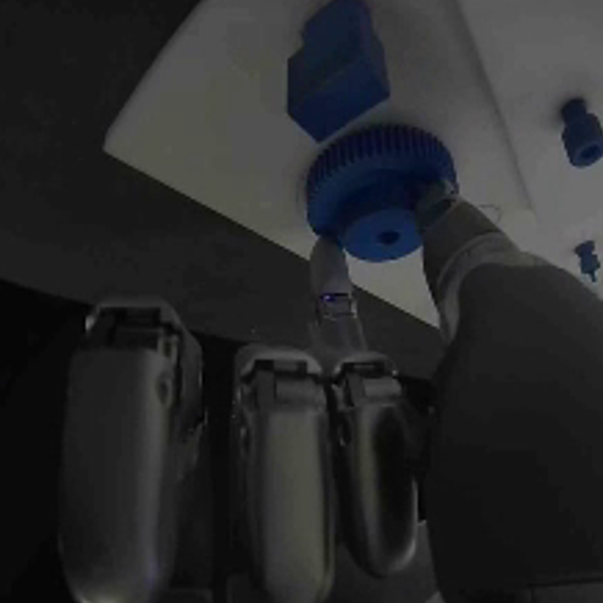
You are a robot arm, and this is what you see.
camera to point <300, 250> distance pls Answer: Roughly 194 millimetres
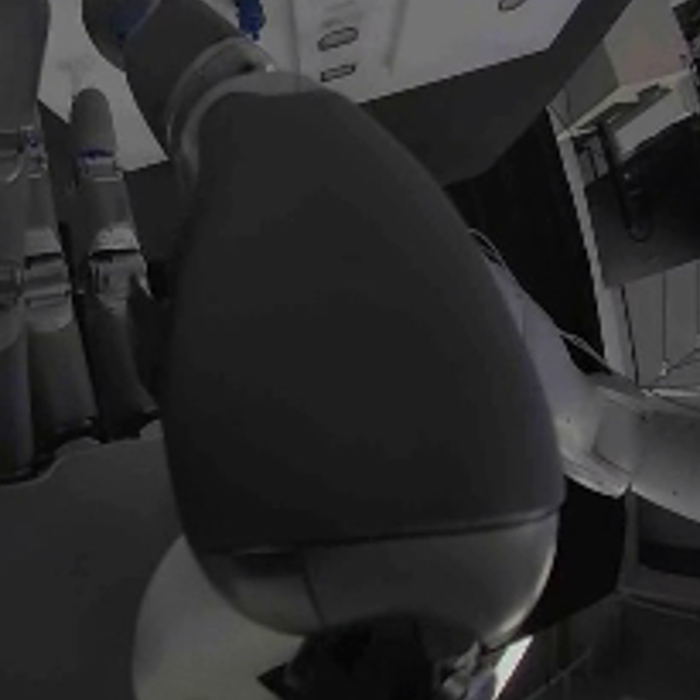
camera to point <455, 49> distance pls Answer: Roughly 304 millimetres
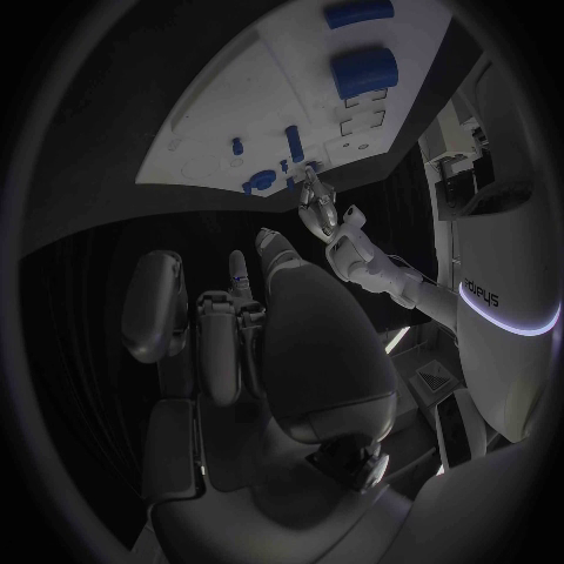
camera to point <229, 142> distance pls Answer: Roughly 163 millimetres
